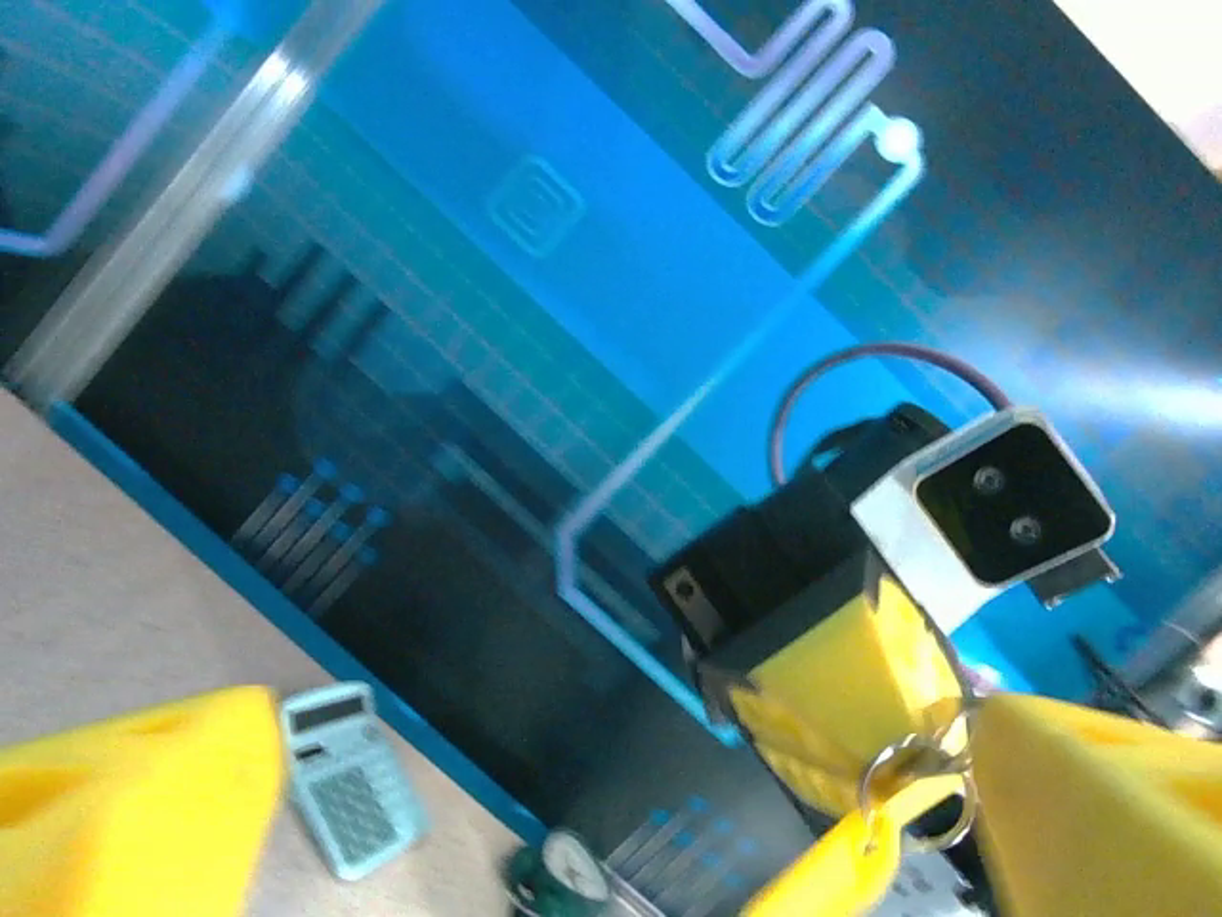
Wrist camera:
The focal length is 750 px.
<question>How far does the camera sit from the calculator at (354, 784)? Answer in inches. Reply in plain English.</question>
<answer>Around 23.9in.</answer>
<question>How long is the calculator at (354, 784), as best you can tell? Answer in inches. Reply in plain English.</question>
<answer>I'd put the calculator at (354, 784) at 5.9in.</answer>
